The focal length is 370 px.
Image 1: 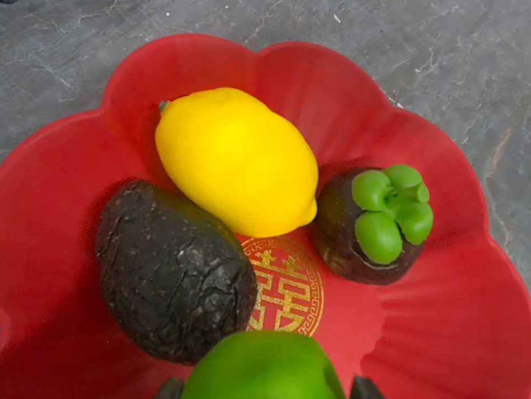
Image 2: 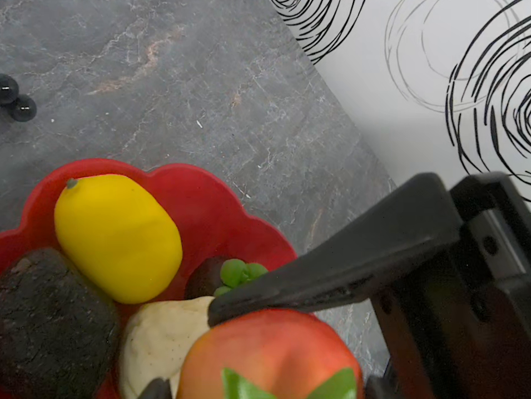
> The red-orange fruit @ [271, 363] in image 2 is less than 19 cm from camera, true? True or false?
true
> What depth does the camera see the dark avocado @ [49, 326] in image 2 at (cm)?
around 17.7 cm
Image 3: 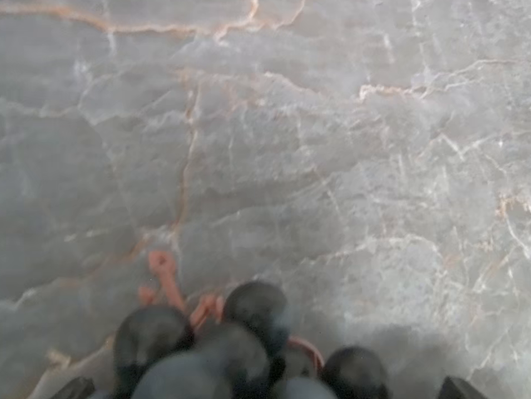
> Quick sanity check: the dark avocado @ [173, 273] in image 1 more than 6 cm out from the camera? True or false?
true
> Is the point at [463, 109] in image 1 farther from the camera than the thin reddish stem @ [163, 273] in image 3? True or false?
true
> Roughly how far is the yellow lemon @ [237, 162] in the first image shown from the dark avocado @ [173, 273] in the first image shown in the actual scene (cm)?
around 5.1 cm
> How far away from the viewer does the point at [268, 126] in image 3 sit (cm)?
around 13.0 cm
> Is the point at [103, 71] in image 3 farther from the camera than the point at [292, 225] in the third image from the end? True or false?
false
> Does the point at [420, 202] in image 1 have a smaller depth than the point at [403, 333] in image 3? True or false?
false
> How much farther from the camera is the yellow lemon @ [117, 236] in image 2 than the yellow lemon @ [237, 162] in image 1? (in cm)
4.6 cm
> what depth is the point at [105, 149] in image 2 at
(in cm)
around 31.3 cm
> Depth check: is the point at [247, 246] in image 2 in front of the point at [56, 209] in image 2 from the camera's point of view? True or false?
false
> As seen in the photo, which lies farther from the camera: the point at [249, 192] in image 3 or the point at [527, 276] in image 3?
the point at [527, 276] in image 3
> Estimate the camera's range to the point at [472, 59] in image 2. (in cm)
around 58.5 cm
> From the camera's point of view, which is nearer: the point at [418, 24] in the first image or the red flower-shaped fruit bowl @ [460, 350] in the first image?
the red flower-shaped fruit bowl @ [460, 350] in the first image
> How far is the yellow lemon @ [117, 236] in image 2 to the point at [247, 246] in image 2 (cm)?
around 13.1 cm
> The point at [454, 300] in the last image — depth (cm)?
around 14.9 cm
